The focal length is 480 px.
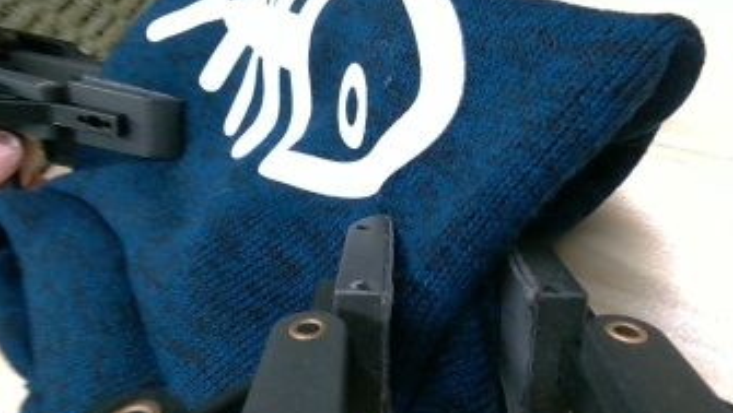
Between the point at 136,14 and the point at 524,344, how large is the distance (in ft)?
1.139

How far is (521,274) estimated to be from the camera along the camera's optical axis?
0.074 metres

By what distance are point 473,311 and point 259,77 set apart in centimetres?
11.8

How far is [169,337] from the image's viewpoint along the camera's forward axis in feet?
0.370

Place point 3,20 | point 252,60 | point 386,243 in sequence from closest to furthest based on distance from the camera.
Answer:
point 386,243 → point 252,60 → point 3,20

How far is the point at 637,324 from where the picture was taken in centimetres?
6.4

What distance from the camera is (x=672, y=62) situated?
2.89 inches

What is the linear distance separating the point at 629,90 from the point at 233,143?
129mm

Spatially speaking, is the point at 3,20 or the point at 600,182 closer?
the point at 600,182

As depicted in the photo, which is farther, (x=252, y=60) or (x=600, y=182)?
(x=252, y=60)

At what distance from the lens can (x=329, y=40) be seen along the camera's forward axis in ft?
0.431

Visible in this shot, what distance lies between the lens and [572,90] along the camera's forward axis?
0.074 metres

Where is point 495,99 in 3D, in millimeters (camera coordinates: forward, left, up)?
(85, -23, 19)

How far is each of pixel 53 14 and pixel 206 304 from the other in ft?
0.920

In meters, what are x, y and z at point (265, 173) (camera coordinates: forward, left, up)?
(0.139, 0.029, 0.009)

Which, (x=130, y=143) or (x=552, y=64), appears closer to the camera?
(x=552, y=64)

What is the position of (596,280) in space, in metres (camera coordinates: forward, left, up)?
(0.123, -0.061, -0.020)

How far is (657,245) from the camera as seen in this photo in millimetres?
119

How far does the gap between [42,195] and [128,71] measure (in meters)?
0.058

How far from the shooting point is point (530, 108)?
0.257 ft

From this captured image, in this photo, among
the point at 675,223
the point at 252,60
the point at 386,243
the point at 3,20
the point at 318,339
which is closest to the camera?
the point at 318,339

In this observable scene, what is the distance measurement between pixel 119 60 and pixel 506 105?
0.177 metres

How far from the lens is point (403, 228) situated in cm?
8.9
